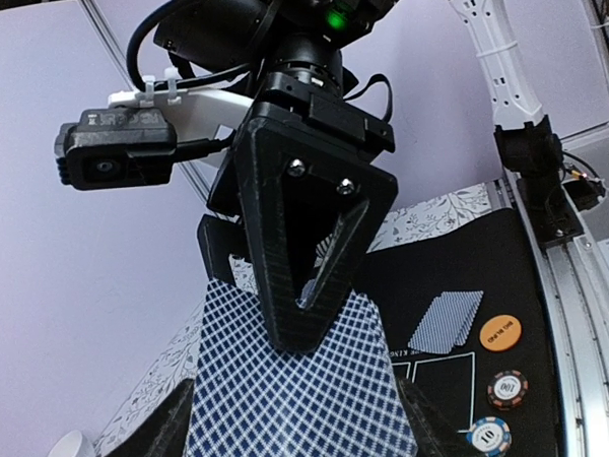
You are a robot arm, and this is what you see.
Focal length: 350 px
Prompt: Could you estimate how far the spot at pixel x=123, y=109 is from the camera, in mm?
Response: 127 millimetres

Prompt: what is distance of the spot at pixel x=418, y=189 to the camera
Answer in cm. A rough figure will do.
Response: 75 centimetres

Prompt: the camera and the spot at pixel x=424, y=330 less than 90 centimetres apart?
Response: yes

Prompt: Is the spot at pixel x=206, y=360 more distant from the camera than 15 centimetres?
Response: no

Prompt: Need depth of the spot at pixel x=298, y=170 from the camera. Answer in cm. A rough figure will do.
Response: 12 centimetres

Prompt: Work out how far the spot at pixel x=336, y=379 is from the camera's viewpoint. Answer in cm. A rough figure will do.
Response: 9 centimetres

